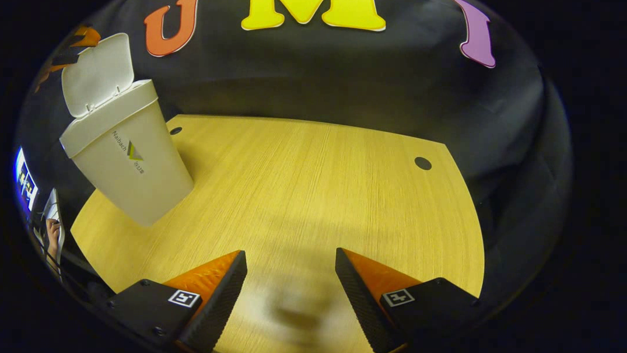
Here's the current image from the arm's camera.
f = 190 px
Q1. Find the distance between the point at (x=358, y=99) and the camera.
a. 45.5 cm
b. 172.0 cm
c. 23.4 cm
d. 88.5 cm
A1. a

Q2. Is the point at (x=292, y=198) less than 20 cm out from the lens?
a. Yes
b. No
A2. b

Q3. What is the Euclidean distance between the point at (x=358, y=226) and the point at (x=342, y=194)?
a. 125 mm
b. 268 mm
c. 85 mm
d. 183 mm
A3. c

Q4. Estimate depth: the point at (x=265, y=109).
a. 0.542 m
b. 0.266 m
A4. a

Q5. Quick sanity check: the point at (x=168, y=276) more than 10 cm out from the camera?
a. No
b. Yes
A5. b

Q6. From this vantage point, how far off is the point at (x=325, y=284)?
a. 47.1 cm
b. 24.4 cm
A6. b

